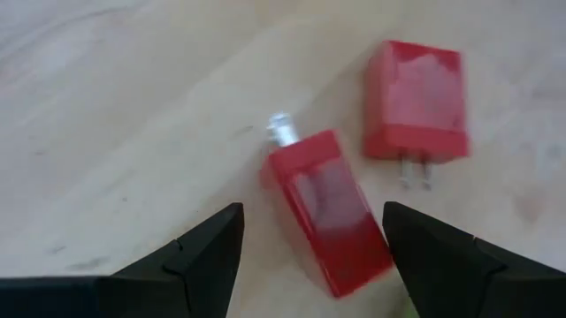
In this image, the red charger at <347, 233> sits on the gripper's right.
